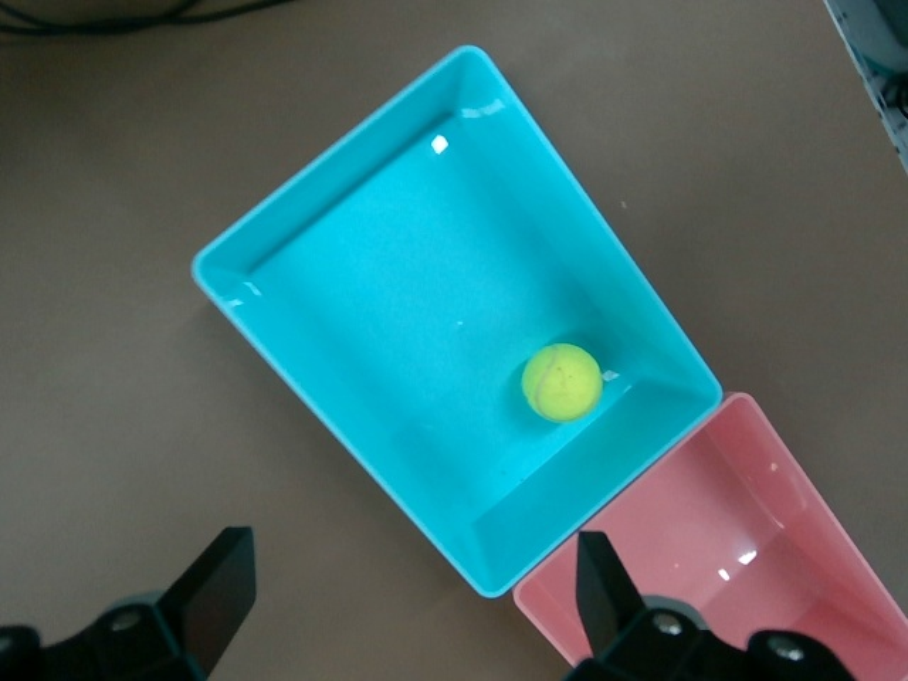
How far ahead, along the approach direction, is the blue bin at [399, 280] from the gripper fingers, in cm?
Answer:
~31.6 cm
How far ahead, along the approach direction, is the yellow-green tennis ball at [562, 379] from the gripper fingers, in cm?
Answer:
~27.8 cm
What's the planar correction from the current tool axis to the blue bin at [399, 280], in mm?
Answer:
Left 36 mm / up 77 mm
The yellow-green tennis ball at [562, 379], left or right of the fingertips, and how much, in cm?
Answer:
Right 9.8 cm
